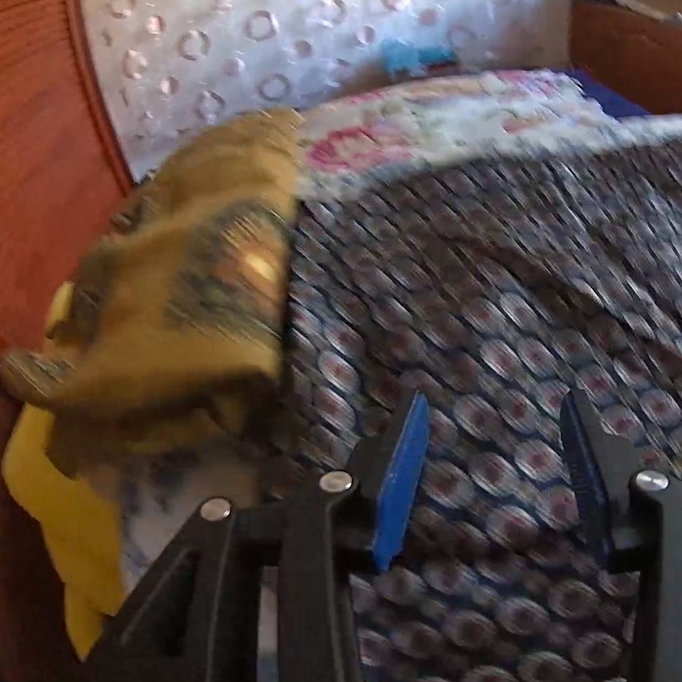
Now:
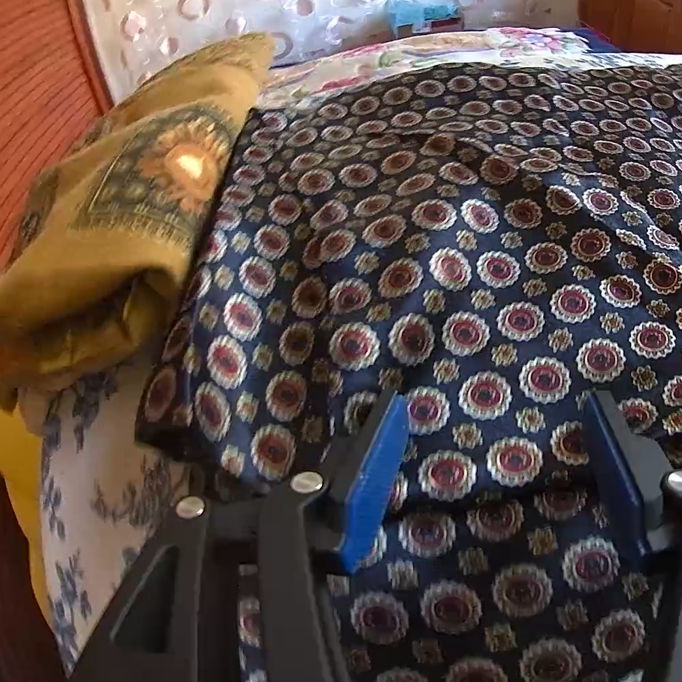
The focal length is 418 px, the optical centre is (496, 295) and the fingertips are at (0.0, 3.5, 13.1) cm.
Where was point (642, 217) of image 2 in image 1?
[647, 303]
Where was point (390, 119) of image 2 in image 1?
[431, 218]
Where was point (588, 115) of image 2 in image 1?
[597, 202]
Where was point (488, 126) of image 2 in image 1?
[515, 222]
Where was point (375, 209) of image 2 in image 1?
[433, 310]
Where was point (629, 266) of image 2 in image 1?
[638, 348]
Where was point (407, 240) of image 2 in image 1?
[463, 336]
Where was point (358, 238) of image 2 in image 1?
[421, 335]
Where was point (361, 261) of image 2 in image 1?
[426, 356]
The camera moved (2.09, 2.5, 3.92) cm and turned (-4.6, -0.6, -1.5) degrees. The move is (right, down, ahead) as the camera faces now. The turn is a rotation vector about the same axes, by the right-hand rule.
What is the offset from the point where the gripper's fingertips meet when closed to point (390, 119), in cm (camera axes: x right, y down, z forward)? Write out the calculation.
In image 1: (431, 218)
Lens distortion: too large to triangulate
Estimated depth ≈ 19.7 cm
Right of the camera ≈ -5.5 cm
Down from the camera ≈ -9.1 cm
Offset = (right, down, depth) - fingertips = (-5.5, -9.1, 19.7) - (0.0, 3.5, 13.1) = (-5.5, -12.6, 6.6) cm
Between the fingers? no
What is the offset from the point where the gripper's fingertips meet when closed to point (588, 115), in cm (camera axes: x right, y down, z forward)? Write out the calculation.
In image 1: (597, 202)
Lens distortion: too large to triangulate
Estimated depth ≈ 21.3 cm
Right of the camera ≈ 5.1 cm
Down from the camera ≈ -10.0 cm
Offset = (right, down, depth) - fingertips = (5.1, -10.0, 21.3) - (0.0, 3.5, 13.1) = (5.1, -13.5, 8.2) cm
Between the fingers? no
